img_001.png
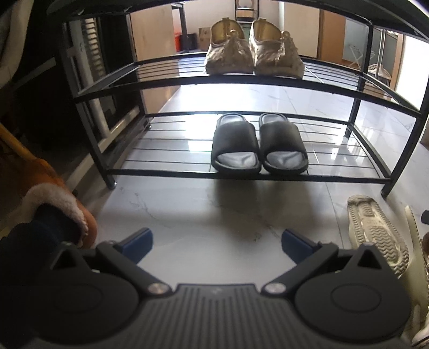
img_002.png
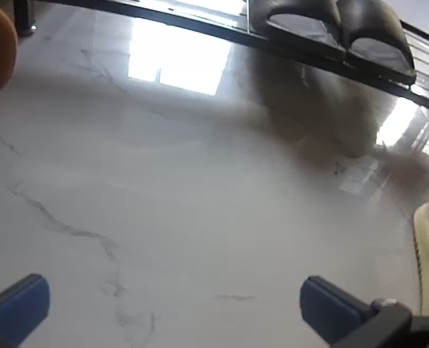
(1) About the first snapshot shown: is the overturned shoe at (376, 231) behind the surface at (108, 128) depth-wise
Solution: No
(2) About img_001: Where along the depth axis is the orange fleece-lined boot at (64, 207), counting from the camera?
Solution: About 30.4 cm.
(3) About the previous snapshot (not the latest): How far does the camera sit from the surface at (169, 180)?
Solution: About 49.1 cm.
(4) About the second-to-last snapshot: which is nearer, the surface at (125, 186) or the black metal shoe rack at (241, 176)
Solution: That's the black metal shoe rack at (241, 176).
